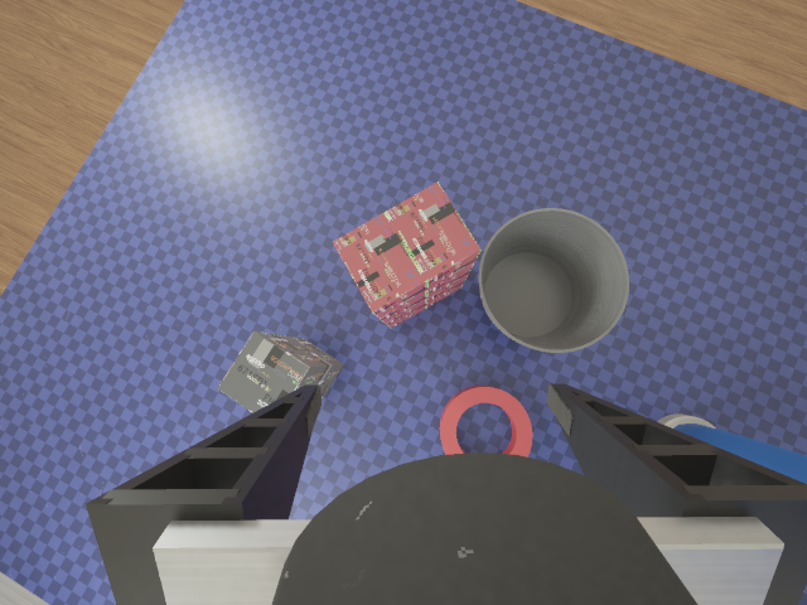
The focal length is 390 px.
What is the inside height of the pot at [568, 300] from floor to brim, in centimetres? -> 10.7 cm.
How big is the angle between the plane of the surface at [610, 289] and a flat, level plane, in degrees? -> 81°.
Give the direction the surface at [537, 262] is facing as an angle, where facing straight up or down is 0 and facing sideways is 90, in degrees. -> 1°.
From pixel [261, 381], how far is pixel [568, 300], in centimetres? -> 40.1 cm.
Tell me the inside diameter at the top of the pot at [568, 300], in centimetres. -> 15.7 cm.
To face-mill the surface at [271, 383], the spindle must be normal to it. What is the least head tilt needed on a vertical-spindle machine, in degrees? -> 0°.
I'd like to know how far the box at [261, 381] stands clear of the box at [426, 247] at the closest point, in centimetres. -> 8.1 cm.
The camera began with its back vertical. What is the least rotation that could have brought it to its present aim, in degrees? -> 81°.
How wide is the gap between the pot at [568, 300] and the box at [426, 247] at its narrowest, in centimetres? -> 1.0 cm.
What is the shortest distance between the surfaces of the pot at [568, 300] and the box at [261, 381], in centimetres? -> 19.0 cm.
